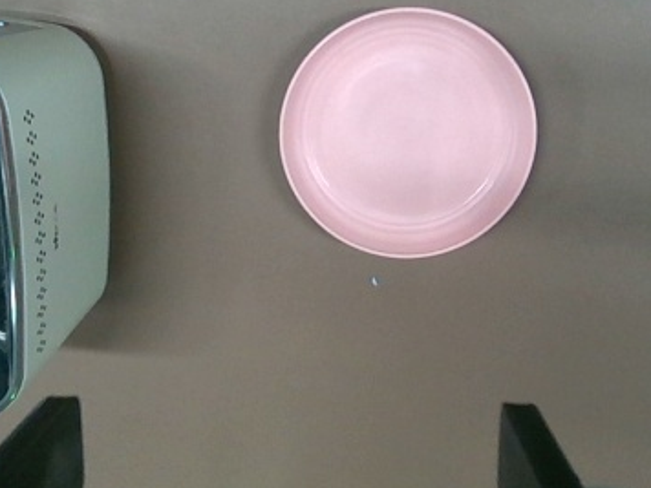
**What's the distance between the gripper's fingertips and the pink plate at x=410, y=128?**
421 mm

